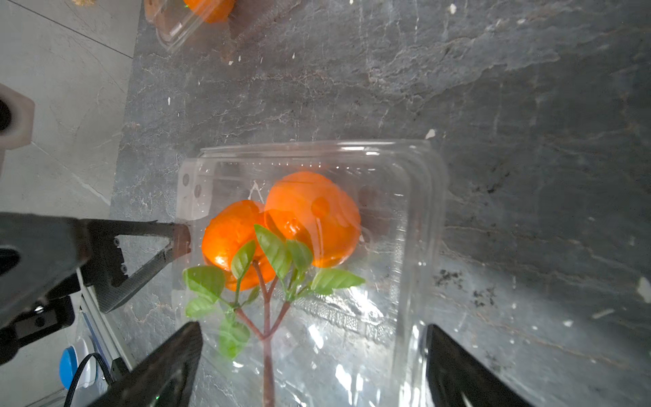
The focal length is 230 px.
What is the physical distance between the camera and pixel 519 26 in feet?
0.39

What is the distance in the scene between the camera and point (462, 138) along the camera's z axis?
13.2 cm

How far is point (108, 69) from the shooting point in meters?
0.40

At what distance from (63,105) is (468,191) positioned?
58.5 centimetres

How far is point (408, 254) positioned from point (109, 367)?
51.4 centimetres

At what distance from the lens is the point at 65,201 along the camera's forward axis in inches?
16.68

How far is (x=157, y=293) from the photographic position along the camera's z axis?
1.037 feet

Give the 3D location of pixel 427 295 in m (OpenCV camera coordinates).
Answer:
(0.071, 0.053, 0.141)

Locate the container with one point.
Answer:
(422, 211)

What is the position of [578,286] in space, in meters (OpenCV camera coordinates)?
(0.126, 0.036, 0.107)

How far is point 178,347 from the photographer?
7.5 centimetres

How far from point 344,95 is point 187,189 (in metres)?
0.22

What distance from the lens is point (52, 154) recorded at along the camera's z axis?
39.0cm

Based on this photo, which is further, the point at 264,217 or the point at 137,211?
the point at 137,211

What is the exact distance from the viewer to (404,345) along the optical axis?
147 mm

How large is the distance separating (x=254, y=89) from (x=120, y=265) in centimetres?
17.7

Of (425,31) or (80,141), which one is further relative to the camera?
(80,141)

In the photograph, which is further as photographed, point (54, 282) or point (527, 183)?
point (527, 183)
